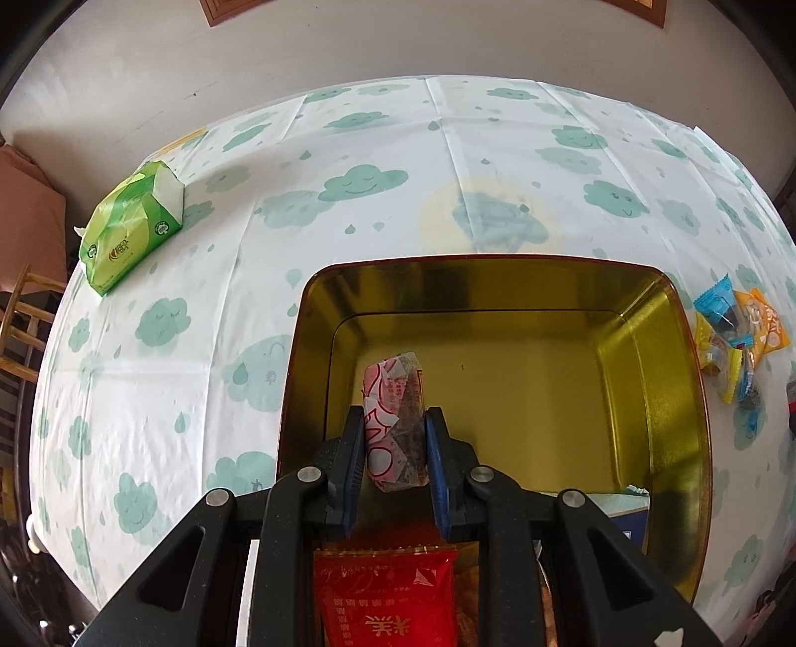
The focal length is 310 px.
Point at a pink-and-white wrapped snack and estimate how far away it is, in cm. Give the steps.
Location: (395, 423)
Edges: (365, 424), (423, 421)
Span in the image = √((423 − 365)² + (424 − 421)²) = 58 px
Actual span ≈ 2.0 cm
Depth = focal length × actual span ÷ span in the image = 310 × 2.0 ÷ 58 = 10.7 cm
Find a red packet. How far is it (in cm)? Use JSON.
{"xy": [385, 592], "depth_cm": 8.5}
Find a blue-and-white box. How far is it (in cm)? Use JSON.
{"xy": [627, 507], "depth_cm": 9.5}
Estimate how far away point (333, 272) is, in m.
0.122
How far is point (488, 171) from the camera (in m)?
0.209
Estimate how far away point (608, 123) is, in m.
0.242
